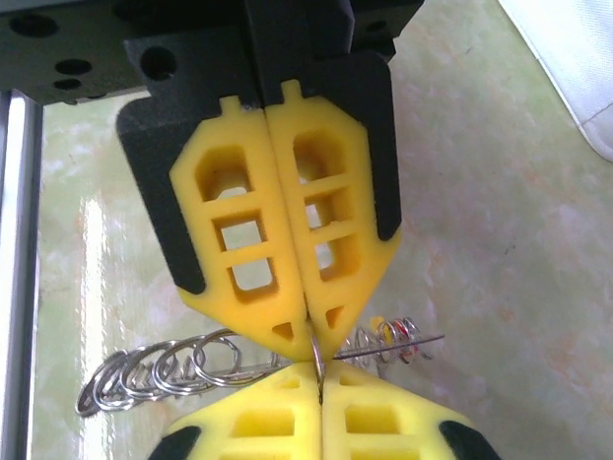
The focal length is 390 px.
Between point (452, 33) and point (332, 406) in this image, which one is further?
point (452, 33)

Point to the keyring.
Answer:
(191,363)

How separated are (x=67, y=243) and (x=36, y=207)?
0.04m

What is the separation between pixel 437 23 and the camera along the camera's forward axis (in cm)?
35.9

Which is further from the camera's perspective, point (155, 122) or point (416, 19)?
point (416, 19)

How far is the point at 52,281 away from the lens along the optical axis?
246 mm

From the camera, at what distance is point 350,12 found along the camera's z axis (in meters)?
0.07

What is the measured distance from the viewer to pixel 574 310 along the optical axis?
285 mm

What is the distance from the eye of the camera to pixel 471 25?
36.5 cm

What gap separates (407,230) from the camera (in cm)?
28.9

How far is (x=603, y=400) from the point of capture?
267 mm

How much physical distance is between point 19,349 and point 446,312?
10.96 inches

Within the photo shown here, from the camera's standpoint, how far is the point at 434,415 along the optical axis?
65mm

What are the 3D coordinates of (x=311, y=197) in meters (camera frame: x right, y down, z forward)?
(0.001, -0.007, 0.080)

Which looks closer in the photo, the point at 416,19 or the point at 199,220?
the point at 199,220

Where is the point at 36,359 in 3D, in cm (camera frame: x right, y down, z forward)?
(-16.3, 7.8, 23.1)

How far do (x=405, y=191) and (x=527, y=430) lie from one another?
18.6cm

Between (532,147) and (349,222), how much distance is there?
317mm
